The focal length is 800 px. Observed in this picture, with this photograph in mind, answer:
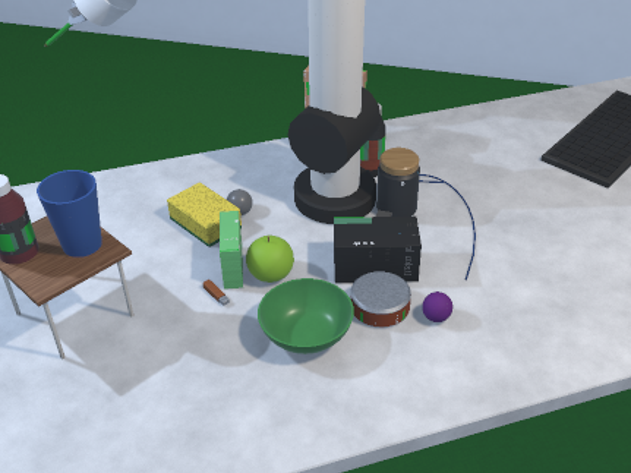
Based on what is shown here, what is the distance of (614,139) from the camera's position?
1.435 meters

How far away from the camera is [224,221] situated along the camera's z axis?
1.182 m

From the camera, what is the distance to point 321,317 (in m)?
1.124

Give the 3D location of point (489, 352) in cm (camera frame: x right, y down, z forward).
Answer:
(23.6, 15.6, 107.4)

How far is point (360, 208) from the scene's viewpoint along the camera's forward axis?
1.280m

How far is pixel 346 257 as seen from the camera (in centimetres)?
114.8

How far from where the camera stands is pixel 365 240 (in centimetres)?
114.6

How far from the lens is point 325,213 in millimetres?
1272

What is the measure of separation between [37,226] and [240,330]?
0.310 m

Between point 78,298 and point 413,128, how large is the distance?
0.690 m

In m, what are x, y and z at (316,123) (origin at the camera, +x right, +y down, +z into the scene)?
(0.003, -0.166, 1.186)

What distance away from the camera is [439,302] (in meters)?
1.091

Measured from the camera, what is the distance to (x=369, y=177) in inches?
52.19

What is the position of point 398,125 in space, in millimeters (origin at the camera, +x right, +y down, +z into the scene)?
(158, -210, 1514)
